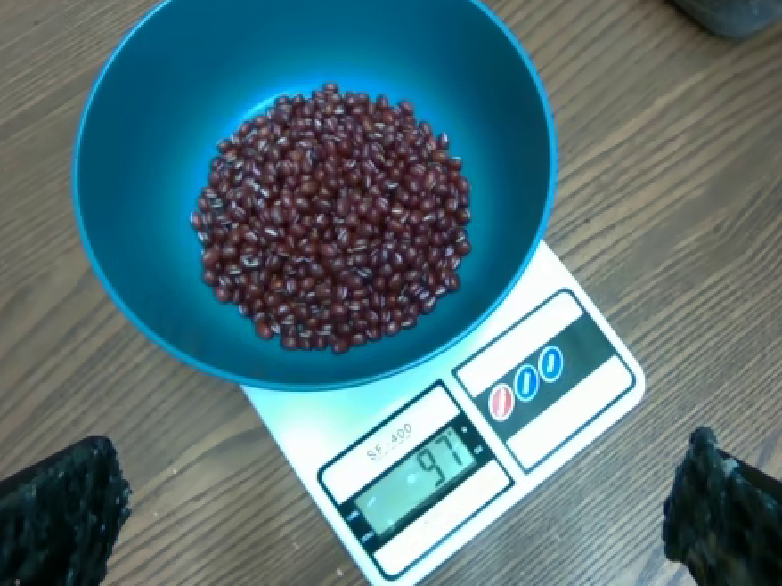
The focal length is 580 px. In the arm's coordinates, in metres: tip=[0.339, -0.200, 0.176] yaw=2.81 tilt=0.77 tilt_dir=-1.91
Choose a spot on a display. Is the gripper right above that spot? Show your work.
Display: pixel (414, 481)
Going straight down, the gripper lands at: (401, 462)
Offset right in the picture ≈ 0.006 m
Offset up in the picture ≈ -0.008 m
Picture right, in the arm's axes = (cos(yaw), sin(yaw)) = (cos(2.81), sin(2.81)) = (-0.946, 0.326)
Picture up, in the arm's axes = (-sin(yaw), cos(yaw)) = (-0.326, -0.946)
Move = offset right × picture right + offset up × picture up = 0.006 × (-0.946, 0.326) + (-0.008) × (-0.326, -0.946) = (-0.003, 0.010) m
Target = tip + move = (0.339, -0.200) + (-0.003, 0.010) = (0.336, -0.190) m
Distance to move = √((-0.003)² + 0.010²) = 0.010 m
Lined up (within 0.02 m)? 0.010 < 0.02, so yes
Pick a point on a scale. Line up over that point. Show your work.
Scale: pixel (529, 392)
Going straight down, the gripper lands at: (401, 462)
Offset right in the picture ≈ 0.058 m
Offset up in the picture ≈ 0.029 m
Picture right, in the arm's axes = (cos(yaw), sin(yaw)) = (cos(2.81), sin(2.81)) = (-0.946, 0.326)
Picture up, in the arm's axes = (-sin(yaw), cos(yaw)) = (-0.326, -0.946)
Move = offset right × picture right + offset up × picture up = 0.058 × (-0.946, 0.326) + 0.029 × (-0.326, -0.946) = (-0.064, -0.009) m
Target = tip + move = (0.339, -0.200) + (-0.064, -0.009) = (0.275, -0.209) m
Distance to move = √((-0.064)² + (-0.009)²) = 0.065 m
Lined up before moving (within 0.02 m)? 0.065 ≥ 0.02, so no
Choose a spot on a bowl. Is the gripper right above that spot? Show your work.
Bowl: pixel (494, 107)
Going straight down, the gripper lands at: (401, 462)
Offset right in the picture ≈ 0.037 m
Offset up in the picture ≈ 0.135 m
Picture right, in the arm's axes = (cos(yaw), sin(yaw)) = (cos(2.81), sin(2.81)) = (-0.946, 0.326)
Picture up, in the arm's axes = (-sin(yaw), cos(yaw)) = (-0.326, -0.946)
Move = offset right × picture right + offset up × picture up = 0.037 × (-0.946, 0.326) + 0.135 × (-0.326, -0.946) = (-0.079, -0.116) m
Target = tip + move = (0.339, -0.200) + (-0.079, -0.116) = (0.260, -0.316) m
Distance to move = √((-0.079)² + (-0.116)²) = 0.140 m
Lined up (within 0.02 m)? 0.140 ≥ 0.02, so no
